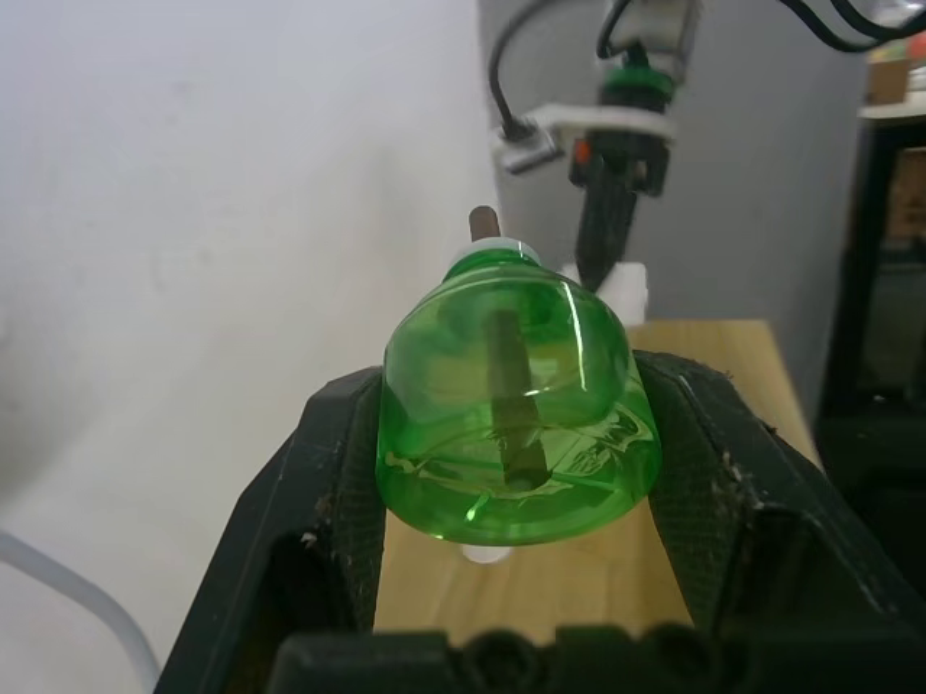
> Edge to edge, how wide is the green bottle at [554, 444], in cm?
4 cm
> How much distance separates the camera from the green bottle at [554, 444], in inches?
3 in
